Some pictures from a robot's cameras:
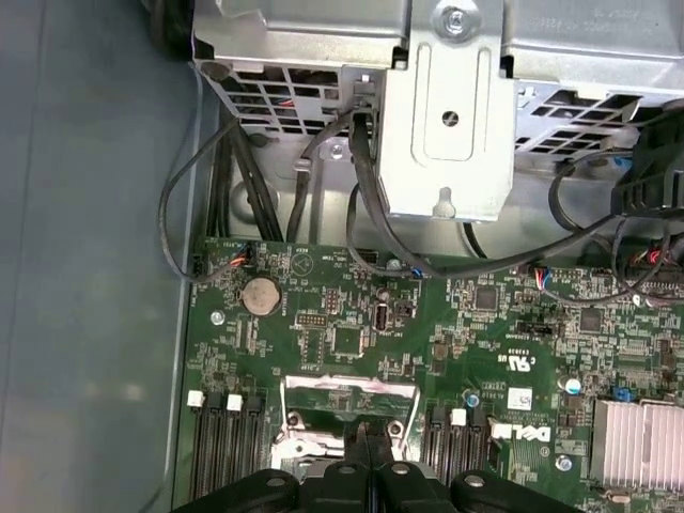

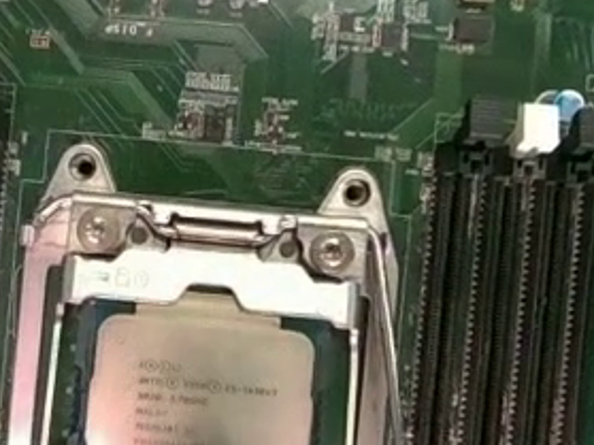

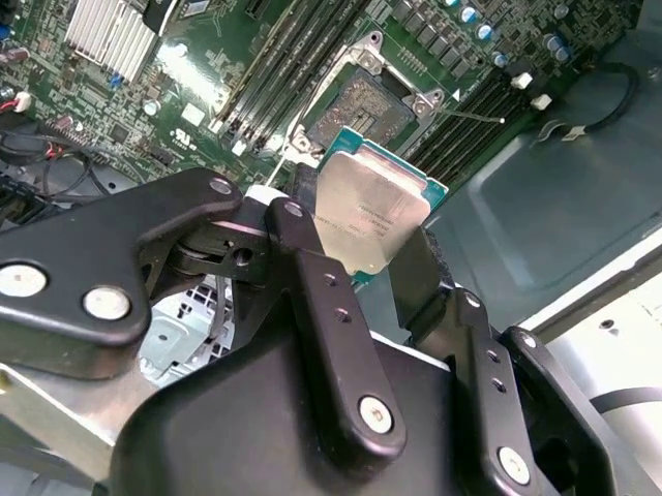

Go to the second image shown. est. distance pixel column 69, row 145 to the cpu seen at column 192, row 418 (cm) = 6.0
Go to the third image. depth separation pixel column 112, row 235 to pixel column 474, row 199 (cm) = 22.0
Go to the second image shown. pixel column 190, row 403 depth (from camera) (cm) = 16.4
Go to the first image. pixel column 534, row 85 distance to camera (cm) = 15.9
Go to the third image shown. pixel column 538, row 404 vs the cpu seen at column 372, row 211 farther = cpu seen at column 372, row 211
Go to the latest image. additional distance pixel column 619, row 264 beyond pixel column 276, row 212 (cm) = 6.1
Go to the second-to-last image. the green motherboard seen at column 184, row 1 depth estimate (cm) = 17.1
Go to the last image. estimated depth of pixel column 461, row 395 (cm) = 8.3
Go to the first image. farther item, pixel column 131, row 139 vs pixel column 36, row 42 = pixel column 131, row 139
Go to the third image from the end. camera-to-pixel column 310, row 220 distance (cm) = 24.9
